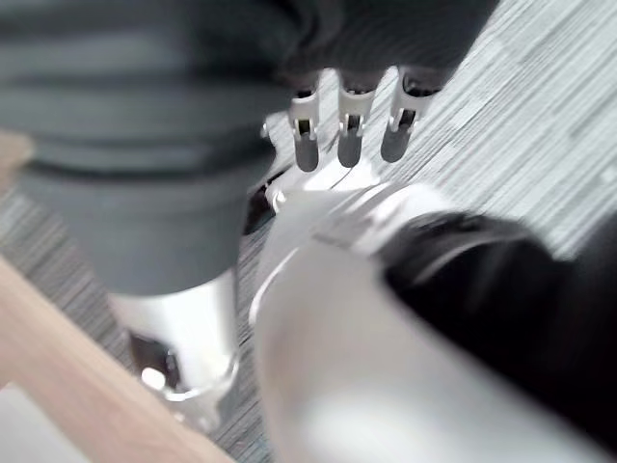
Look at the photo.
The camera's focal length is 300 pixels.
Prompt: which of the spot at (26, 398) and the spot at (558, 221) does the camera see from farther away
Answer in JSON.
Response: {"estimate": "spot at (558, 221)"}

Prompt: What's the range from the camera to the spot at (76, 420)? (in cm) Answer in JSON.
Response: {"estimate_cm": 50.9}

Prompt: Measure the straight-line distance from the spot at (26, 398) to the spot at (76, 420). (in cm) Answer in JSON.
Response: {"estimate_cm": 8.5}

Prompt: Compare the depth of the spot at (324, 419) and the spot at (45, 89). Which is farther? Answer in JSON.
Response: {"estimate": "spot at (324, 419)"}

Prompt: I need to know which is nearer the camera, the spot at (563, 422) or the spot at (589, 21). Answer in JSON.
Response: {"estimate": "spot at (563, 422)"}

